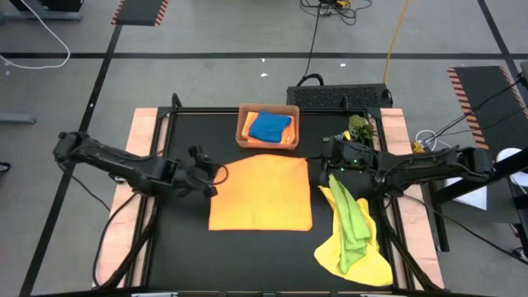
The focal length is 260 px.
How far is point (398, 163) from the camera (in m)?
0.786
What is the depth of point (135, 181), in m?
0.883
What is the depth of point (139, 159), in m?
0.729
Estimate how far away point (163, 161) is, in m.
0.746
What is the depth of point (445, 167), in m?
0.719
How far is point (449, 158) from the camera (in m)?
0.700
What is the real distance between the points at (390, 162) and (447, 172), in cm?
15.7
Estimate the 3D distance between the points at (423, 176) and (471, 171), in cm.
14.6
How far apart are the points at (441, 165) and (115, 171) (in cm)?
96.8
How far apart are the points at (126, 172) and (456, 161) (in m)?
0.977
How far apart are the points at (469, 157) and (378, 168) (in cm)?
23.4
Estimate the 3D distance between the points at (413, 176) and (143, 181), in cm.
89.9
